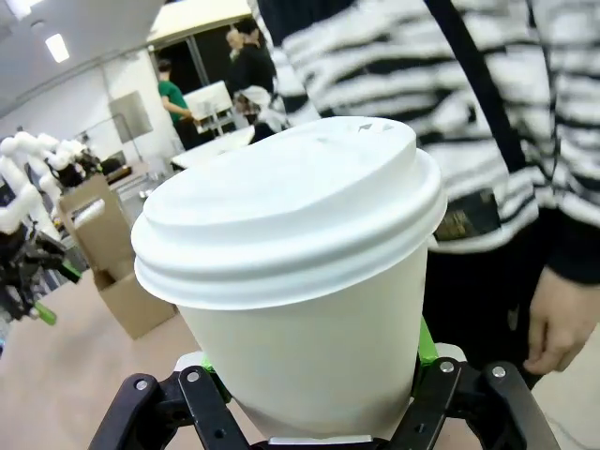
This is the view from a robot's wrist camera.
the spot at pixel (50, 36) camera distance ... 8.4 feet
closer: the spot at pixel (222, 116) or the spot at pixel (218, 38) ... The spot at pixel (222, 116)
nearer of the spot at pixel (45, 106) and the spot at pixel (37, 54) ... The spot at pixel (37, 54)
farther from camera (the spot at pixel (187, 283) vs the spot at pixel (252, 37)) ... The spot at pixel (252, 37)
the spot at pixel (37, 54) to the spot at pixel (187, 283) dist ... 15.5 feet
